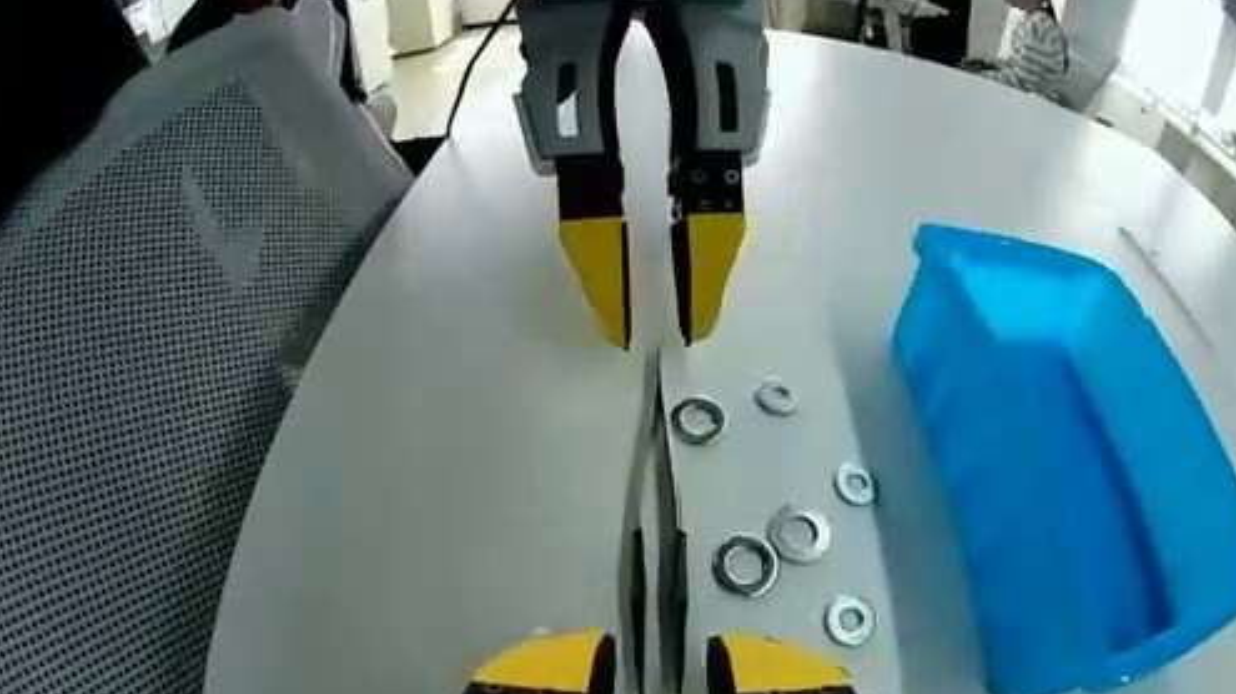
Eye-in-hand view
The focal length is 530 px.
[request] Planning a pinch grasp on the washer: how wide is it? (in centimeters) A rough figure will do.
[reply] I'd estimate 2cm.
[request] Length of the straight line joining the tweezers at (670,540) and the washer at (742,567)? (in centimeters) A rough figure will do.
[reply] roughly 2cm
